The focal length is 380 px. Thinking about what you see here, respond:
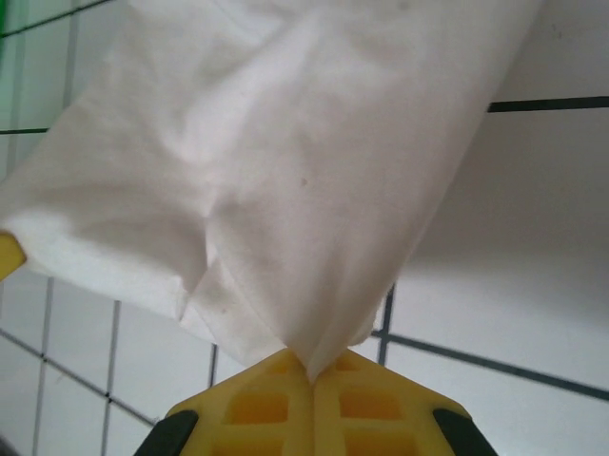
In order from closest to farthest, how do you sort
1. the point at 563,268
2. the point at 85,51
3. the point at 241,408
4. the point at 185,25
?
the point at 241,408 < the point at 563,268 < the point at 185,25 < the point at 85,51

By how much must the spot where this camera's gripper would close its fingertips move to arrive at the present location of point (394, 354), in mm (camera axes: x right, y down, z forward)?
(37, 19, 70)

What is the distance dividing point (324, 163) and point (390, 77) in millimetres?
45

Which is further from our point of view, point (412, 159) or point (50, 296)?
point (50, 296)

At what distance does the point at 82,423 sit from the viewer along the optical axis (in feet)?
0.957

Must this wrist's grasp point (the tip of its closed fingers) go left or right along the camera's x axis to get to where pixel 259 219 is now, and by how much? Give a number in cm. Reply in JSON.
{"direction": "left", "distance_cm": 2.2}

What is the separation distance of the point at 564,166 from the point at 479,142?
3.1cm

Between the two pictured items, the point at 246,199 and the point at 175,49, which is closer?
the point at 246,199

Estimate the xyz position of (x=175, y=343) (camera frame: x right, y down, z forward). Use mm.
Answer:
(-81, 70, 237)

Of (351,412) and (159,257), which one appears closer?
(351,412)

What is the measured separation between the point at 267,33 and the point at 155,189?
10.5 centimetres

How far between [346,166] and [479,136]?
5.4 centimetres

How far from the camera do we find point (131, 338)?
26.0cm

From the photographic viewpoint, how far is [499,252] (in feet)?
0.472

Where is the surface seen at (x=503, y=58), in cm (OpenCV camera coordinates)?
(7.7, -6.7, 14.3)

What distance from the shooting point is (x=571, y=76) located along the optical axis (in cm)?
13.4

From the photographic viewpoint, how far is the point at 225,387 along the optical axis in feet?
0.236

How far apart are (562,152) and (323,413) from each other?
5.12 inches

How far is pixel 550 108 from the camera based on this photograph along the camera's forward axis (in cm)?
13.7

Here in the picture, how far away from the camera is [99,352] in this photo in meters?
0.281

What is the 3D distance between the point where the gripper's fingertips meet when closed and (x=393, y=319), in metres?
0.080

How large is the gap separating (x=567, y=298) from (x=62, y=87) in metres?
0.387

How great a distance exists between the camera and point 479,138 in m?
0.149

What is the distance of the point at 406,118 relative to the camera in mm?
153

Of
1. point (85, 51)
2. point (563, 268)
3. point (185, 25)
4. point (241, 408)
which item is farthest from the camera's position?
point (85, 51)

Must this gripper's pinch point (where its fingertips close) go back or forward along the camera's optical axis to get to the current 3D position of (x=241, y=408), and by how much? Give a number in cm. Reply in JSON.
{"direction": "back", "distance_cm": 2.3}

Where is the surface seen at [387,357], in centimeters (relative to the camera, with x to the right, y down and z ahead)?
(3.7, 5.5, 16.4)
